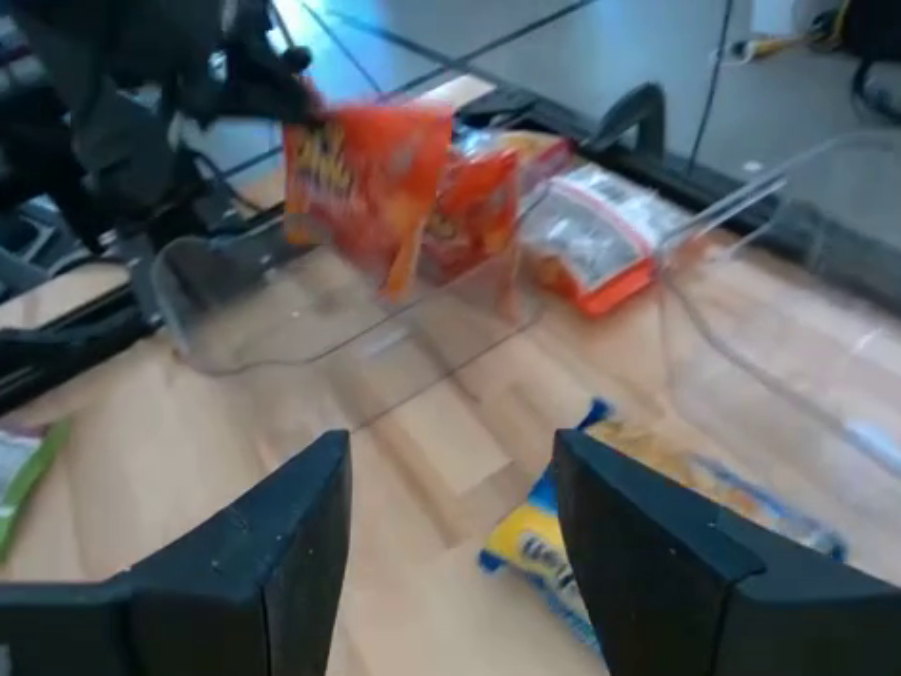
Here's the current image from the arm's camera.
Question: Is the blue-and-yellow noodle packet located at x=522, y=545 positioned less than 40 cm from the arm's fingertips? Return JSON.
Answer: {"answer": true}

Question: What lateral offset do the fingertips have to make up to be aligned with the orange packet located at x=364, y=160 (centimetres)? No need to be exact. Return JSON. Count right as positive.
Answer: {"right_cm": -3}

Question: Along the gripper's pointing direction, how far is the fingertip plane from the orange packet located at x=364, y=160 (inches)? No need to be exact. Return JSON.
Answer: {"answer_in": 11}

